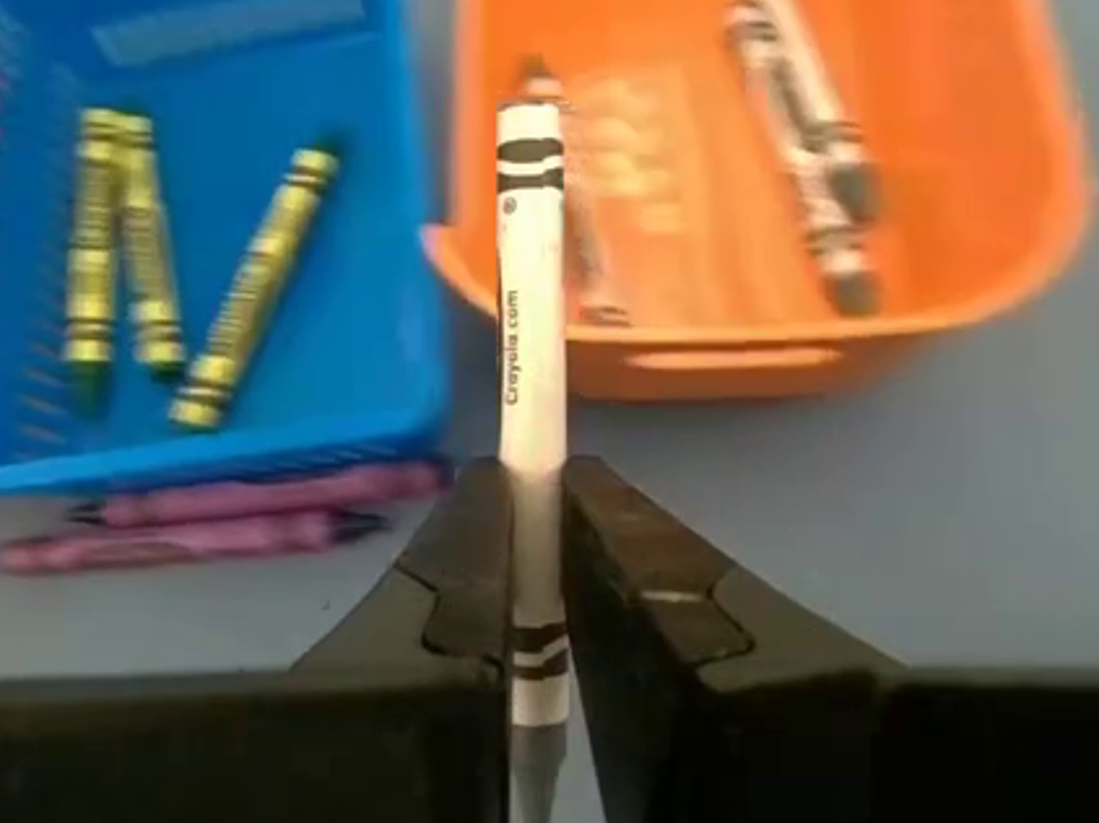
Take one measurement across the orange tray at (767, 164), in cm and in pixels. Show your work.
True size ≈ 10.7 cm
Opposite edges: (455, 151), (1087, 151)
Apparent size = 1087 − 455 = 632 px
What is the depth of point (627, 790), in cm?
7.8
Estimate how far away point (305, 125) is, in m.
0.231
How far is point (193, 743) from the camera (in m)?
0.035
